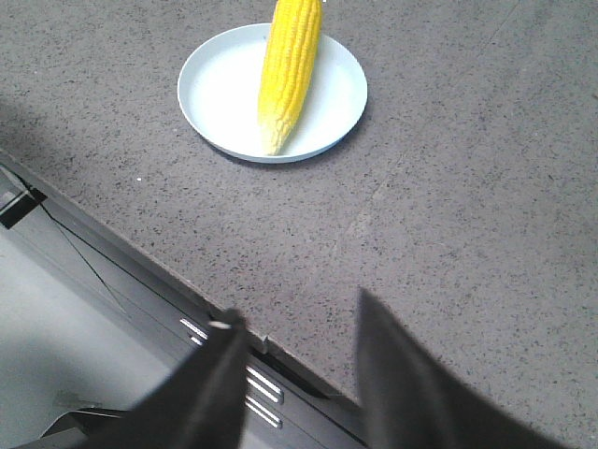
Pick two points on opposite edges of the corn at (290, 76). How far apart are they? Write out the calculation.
Actual size ~ 4.4 cm
Edges: (262, 71), (309, 80)
Apparent size = sqrt((309 - 262)**2 + (80 - 71)**2) = 48 px
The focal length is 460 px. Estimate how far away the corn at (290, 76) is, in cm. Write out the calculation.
Depth = focal length * actual size / apparent size = 460 * 4.4 / 48 = 42.2 cm
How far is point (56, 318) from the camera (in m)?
1.16
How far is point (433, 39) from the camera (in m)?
0.52
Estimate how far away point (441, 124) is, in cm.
45.6
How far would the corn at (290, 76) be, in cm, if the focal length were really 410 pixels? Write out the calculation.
Depth = focal length * actual size / apparent size = 410 * 4.4 / 48 = 37.6 cm
